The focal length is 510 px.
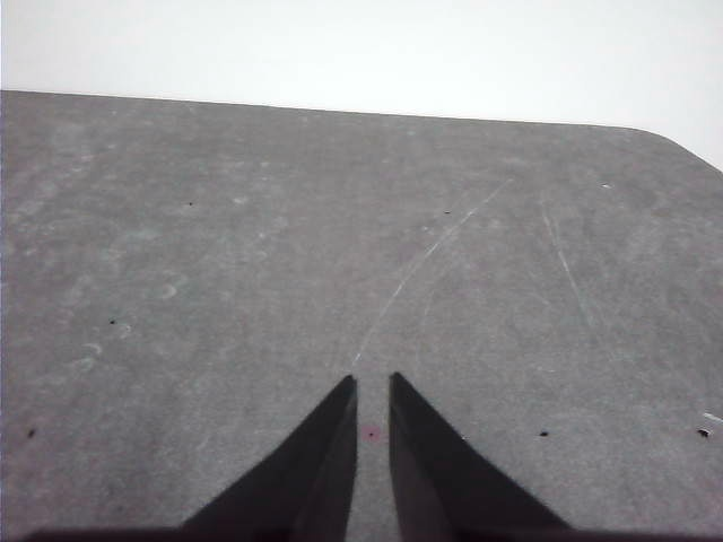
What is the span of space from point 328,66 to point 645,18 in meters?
0.40

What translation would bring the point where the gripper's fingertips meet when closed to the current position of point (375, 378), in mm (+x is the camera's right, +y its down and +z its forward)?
(2, 32, 163)

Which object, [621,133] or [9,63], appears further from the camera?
[621,133]

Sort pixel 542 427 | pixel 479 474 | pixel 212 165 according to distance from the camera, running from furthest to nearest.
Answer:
pixel 212 165
pixel 542 427
pixel 479 474

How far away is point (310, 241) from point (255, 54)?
35.2 centimetres

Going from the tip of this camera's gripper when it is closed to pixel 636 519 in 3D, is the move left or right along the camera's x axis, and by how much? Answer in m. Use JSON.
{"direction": "right", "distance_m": 0.119}

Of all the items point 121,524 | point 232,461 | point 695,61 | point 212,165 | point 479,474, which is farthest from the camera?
point 695,61

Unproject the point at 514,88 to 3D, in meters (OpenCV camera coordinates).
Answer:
(0.191, -0.241, 0.680)

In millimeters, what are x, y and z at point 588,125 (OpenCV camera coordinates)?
(309, -204, 727)

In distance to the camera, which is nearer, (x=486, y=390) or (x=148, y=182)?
(x=486, y=390)

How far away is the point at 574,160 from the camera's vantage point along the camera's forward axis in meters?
0.61

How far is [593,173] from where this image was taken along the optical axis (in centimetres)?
57.8

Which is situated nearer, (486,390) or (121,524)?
(121,524)

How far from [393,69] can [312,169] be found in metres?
0.23

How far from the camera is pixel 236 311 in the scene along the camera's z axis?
324 millimetres

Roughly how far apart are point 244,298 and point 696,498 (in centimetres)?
27.0

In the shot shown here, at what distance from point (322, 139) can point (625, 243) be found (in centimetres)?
33.8

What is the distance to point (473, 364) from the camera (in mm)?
304

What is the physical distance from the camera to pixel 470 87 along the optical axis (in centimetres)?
67.6

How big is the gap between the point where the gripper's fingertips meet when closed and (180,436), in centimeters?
15.9

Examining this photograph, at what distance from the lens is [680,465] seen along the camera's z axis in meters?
0.26

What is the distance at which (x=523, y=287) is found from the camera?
14.80 inches

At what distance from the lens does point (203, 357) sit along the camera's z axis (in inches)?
11.33

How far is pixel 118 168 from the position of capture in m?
0.48

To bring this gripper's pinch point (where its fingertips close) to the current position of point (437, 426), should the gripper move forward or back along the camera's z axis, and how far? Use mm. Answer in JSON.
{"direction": "back", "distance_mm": 29}

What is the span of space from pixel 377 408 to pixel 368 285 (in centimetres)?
11.1

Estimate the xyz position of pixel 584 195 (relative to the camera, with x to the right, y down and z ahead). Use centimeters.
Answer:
(21.9, -7.5, 52.3)
